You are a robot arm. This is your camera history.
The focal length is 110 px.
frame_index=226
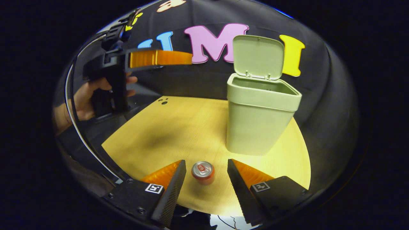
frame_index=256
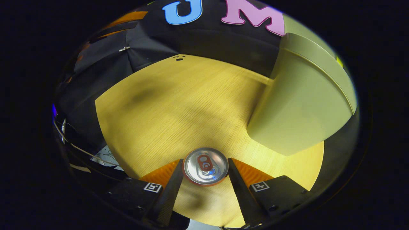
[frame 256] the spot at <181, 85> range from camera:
38 cm
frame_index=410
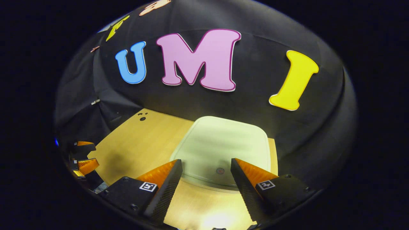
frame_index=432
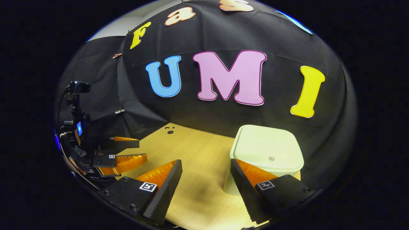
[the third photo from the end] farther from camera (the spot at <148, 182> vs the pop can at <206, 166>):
the pop can at <206, 166>
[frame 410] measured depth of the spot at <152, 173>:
9 cm
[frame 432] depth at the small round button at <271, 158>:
19 cm
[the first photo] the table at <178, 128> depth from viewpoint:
52 cm
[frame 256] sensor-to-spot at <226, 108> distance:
30 cm
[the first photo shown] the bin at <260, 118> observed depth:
23 cm
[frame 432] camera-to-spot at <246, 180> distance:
8 cm
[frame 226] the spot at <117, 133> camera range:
49 cm
